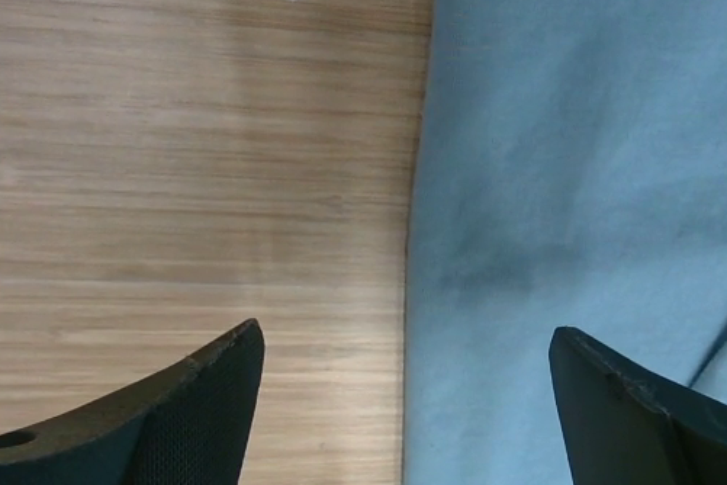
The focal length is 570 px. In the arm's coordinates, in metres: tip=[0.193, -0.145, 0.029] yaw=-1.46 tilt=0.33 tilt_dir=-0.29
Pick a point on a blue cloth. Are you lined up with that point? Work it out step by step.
Blue cloth: pixel (652, 167)
Going straight down, the gripper lands at: (402, 294)
Offset right in the image ≈ 0.067 m
Offset up in the image ≈ 0.037 m
Image right, in the arm's axes = (cos(yaw), sin(yaw)) = (cos(-1.46), sin(-1.46)) = (0.111, -0.994)
Image up, in the arm's axes = (-sin(yaw), cos(yaw)) = (0.994, 0.111)
Move = offset right × image right + offset up × image up = 0.067 × (0.111, -0.994) + 0.037 × (0.994, 0.111) = (0.044, -0.062) m
Goal = tip + move = (0.193, -0.145) + (0.044, -0.062) = (0.237, -0.207) m
Length of the move = √(0.044² + (-0.062)²) = 0.076 m
Lined up (within 0.02 m)? 0.076 ≥ 0.02, so no
